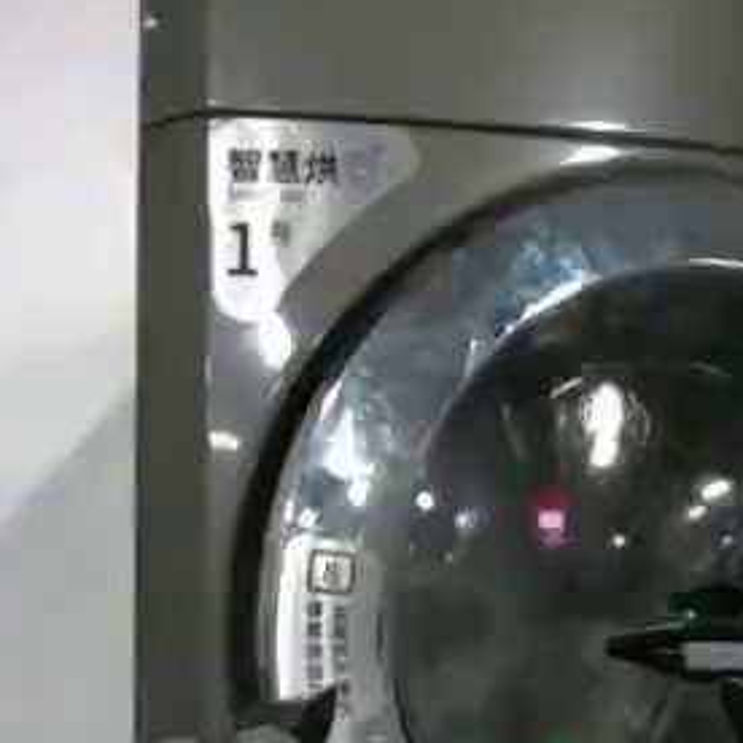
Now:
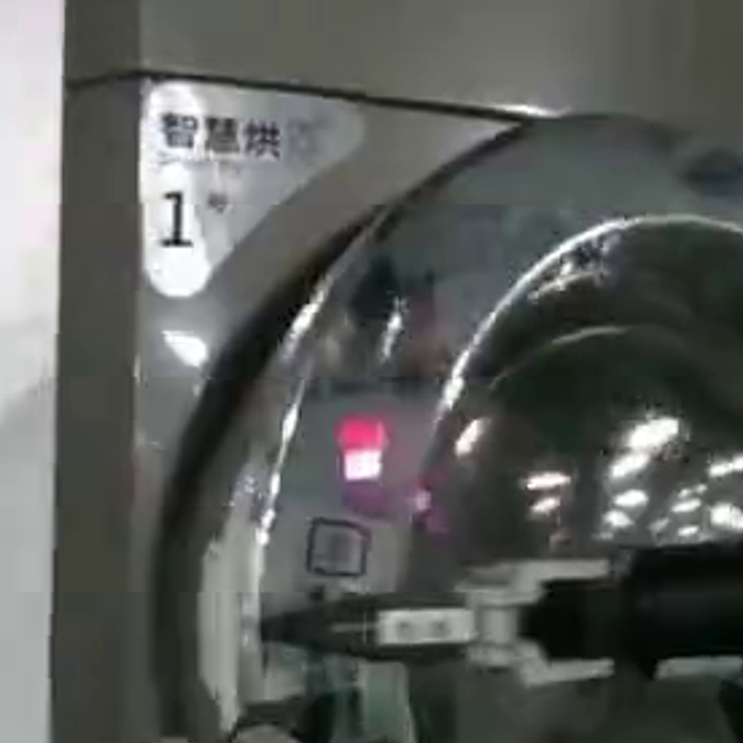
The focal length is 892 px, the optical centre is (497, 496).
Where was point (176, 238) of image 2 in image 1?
[242, 267]
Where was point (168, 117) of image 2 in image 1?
[233, 153]
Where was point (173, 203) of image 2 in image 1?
[239, 234]
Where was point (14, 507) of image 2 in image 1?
[112, 513]
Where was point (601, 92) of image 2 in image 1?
[657, 102]
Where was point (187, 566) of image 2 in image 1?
[257, 579]
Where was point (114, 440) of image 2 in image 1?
[188, 460]
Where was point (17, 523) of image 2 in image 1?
[114, 528]
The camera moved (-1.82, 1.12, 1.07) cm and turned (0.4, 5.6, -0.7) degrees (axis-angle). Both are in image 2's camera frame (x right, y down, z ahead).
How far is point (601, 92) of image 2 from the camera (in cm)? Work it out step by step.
In image 1: (657, 102)
Lens distortion: small
With the camera's turn undone = (657, 102) rotated by (-0.4, -5.6, 0.7) degrees = (573, 116)
Disparity in x = 573 - 601 = -28 px
Pixels from centre = 573 - 497 = 76 px
Depth = (focal length · move right - pixels from centre · move ahead) / disparity = (892 · (-1.82) - 76 · 1.07) / (-28) = (-1623.44 - 81.32) / (-28) = -1704.76 / (-28) = 60.9 cm
